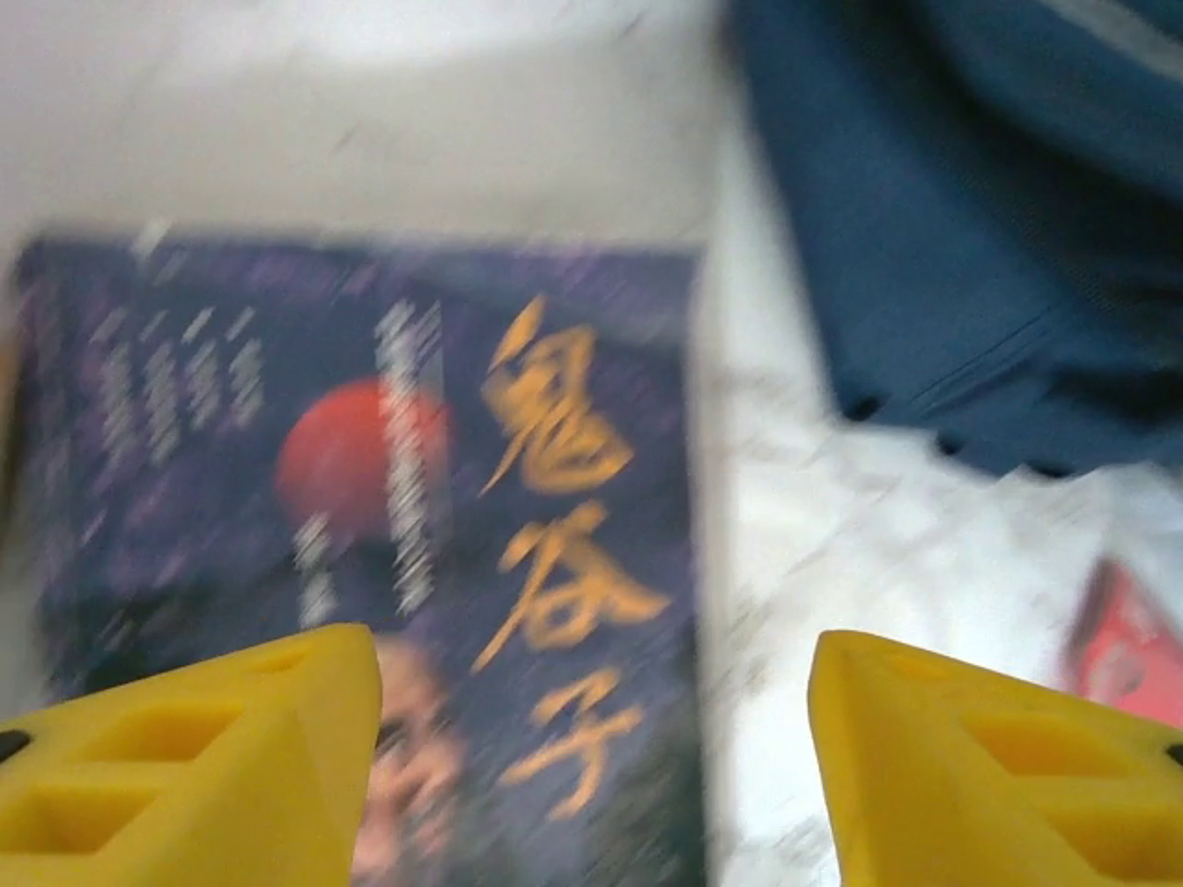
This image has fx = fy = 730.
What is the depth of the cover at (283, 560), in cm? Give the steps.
Actual span ≈ 14.7 cm
Endpoints: (41, 560), (694, 560)
Apparent span = 694 - 41 = 653 px
Distance = focal length · actual span / apparent span = 730 · 14.7 / 653 = 16.4 cm
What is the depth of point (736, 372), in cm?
23.3
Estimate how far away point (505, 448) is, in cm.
17.6
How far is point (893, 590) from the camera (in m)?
0.259
